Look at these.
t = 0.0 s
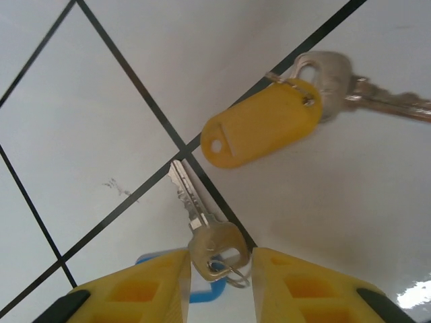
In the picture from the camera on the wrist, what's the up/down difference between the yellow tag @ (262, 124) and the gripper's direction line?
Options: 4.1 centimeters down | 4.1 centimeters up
4.1 centimeters up
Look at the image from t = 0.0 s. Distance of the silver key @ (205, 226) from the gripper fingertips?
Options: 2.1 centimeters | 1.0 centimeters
2.1 centimeters
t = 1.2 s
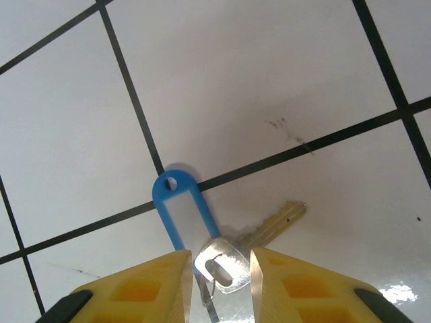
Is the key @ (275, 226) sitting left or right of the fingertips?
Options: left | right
right
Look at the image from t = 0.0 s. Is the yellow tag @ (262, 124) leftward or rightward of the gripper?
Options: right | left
right
